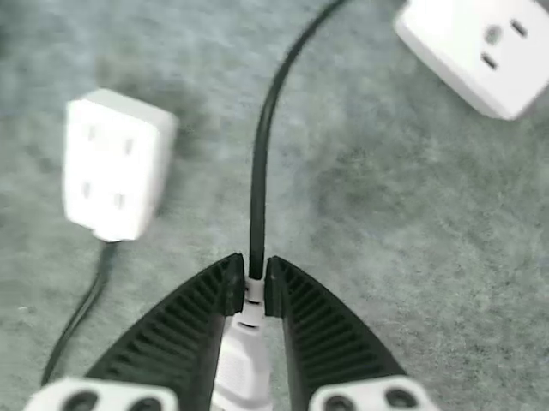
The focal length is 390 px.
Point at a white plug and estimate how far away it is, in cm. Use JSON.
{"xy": [121, 137], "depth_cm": 13.0}
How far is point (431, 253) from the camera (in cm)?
16.8
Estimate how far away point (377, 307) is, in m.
0.178
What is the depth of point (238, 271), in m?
0.117
